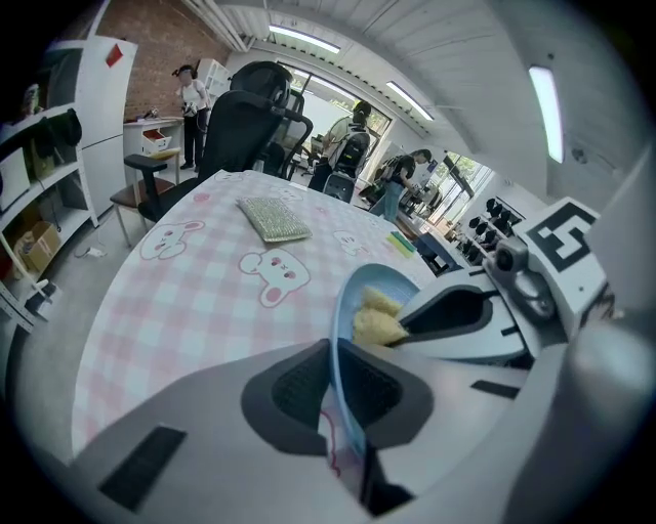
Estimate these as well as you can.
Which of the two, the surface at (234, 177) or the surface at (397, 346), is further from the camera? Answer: the surface at (234, 177)
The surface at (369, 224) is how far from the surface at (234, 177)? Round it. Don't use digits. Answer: forty centimetres
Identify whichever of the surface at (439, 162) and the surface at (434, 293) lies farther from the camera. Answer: the surface at (439, 162)
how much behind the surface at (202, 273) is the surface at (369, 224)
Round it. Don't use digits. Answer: thirty-three centimetres
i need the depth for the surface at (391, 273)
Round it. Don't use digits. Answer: twenty centimetres
